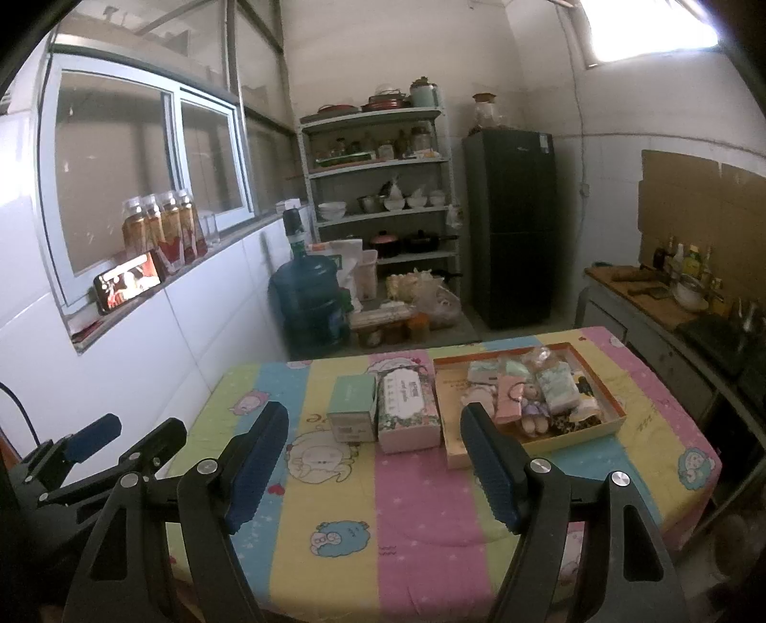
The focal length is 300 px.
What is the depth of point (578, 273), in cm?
180.2
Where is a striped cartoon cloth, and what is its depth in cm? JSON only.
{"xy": [408, 503], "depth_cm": 32.8}
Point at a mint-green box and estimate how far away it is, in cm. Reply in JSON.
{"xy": [354, 408], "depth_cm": 40.7}
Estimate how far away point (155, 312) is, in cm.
45.5
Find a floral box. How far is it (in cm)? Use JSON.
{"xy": [408, 409], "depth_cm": 40.1}
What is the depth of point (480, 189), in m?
1.786
